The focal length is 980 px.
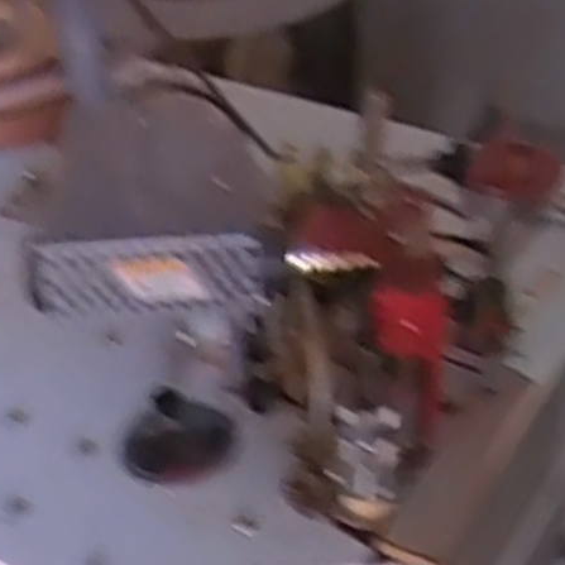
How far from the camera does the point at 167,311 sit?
0.838m

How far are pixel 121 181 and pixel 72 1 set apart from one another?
623mm

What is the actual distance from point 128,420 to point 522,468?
836 millimetres

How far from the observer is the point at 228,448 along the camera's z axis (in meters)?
0.947

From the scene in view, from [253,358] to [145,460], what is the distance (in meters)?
0.150

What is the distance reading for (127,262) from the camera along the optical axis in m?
0.807

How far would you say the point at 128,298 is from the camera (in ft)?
2.699

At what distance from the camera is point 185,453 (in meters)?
0.951

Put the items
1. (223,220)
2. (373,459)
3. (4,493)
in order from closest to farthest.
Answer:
(373,459), (4,493), (223,220)

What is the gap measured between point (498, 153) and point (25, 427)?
0.534 m

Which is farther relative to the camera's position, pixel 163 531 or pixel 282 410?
pixel 282 410

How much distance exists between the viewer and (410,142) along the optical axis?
5.961 feet

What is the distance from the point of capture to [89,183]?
3.671 feet

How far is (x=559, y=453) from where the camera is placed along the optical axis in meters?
1.555

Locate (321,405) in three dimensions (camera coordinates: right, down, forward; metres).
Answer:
(0.036, 0.114, 0.903)

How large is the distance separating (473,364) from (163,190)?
0.368 metres

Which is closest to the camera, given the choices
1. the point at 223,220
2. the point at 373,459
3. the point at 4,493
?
the point at 373,459

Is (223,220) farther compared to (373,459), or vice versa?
(223,220)

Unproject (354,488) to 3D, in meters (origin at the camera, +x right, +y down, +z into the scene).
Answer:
(0.060, 0.171, 0.798)

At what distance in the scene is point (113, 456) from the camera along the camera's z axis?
930 millimetres

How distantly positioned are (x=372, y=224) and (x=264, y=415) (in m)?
0.206

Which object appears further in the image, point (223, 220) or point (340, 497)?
point (223, 220)

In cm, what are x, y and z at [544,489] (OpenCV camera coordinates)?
(43.3, 34.2, 158.5)
